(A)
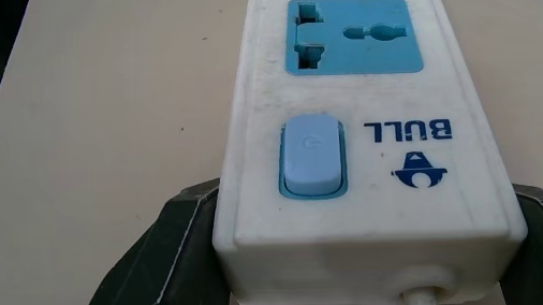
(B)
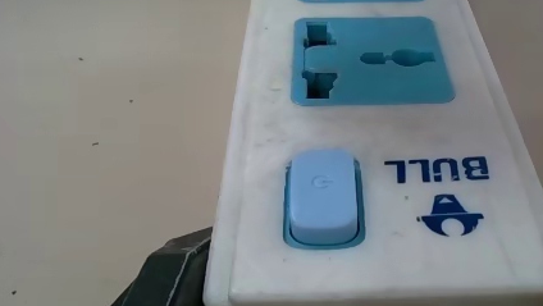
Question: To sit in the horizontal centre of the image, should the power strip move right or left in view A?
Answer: Left

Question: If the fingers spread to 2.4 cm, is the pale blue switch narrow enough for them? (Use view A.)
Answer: Yes

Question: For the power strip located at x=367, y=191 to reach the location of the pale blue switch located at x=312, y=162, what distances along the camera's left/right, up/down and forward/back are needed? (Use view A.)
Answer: Left: 1.0 cm, then up: 0.5 cm, then back: 0.0 cm

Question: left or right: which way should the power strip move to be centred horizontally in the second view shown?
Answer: Left

